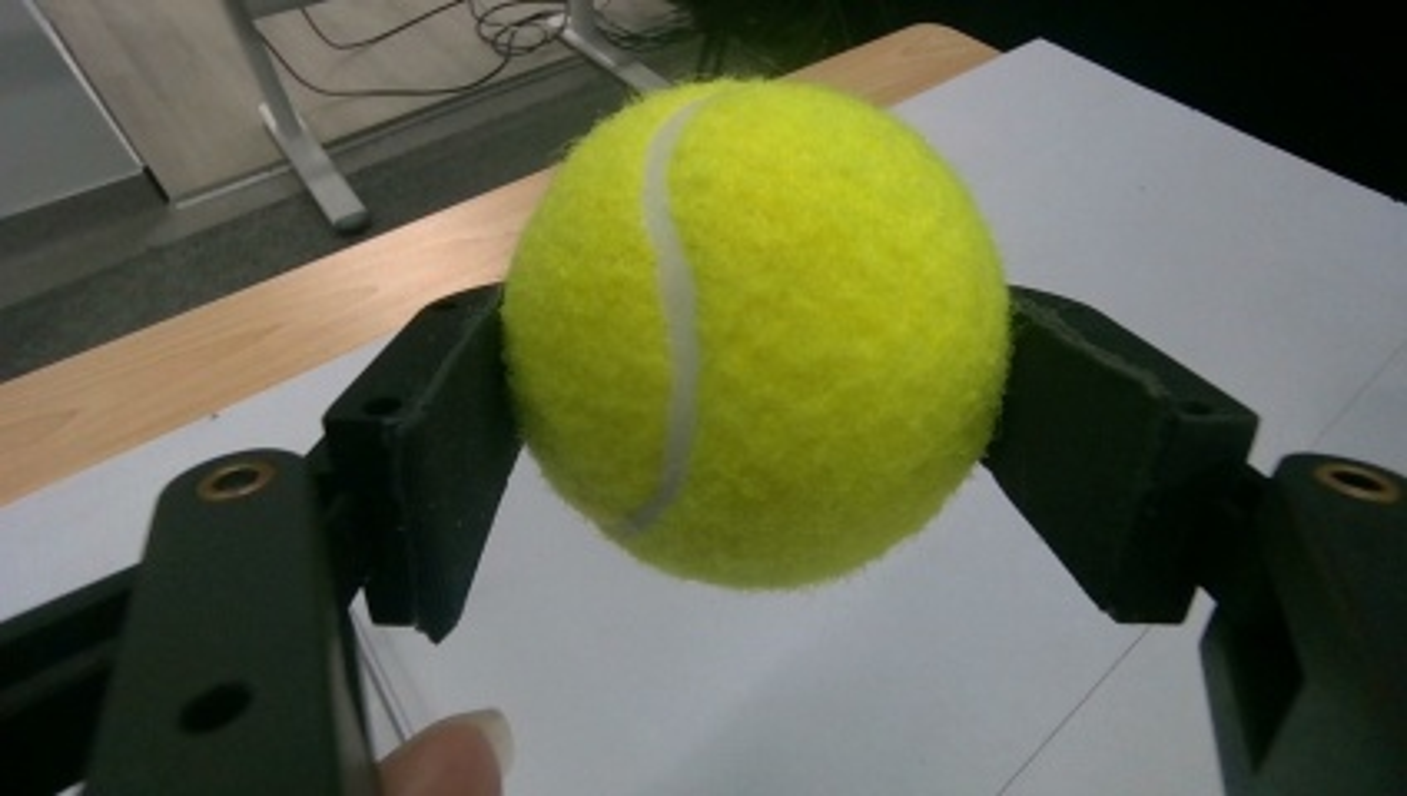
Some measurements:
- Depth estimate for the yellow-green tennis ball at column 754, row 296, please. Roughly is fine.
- Looks like 0.08 metres.
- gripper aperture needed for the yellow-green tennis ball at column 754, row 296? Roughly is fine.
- Best guess: 0.07 metres.
